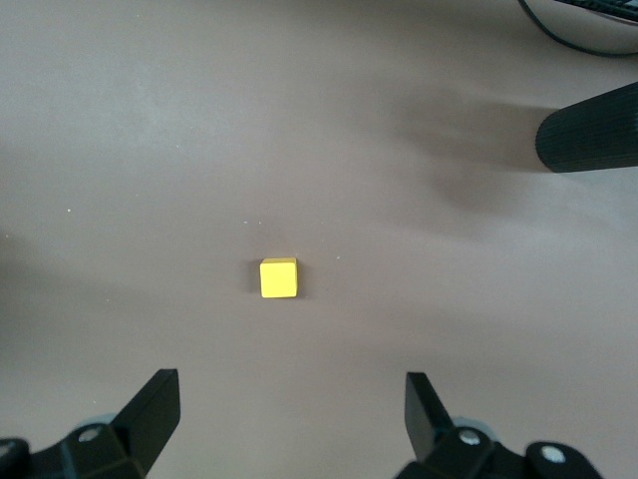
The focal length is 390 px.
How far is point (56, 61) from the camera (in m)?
0.55
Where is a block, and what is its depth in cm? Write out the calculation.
Position in the image: (278, 279)
Edges: (279, 258), (279, 297)
Apparent size = 297 - 258 = 39 px
Real size ~ 5.6 cm
Distance from the camera = focal length * real size / apparent size = 390 * 5.6 / 39 = 56.0 cm
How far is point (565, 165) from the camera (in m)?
0.55
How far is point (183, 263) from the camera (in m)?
0.59
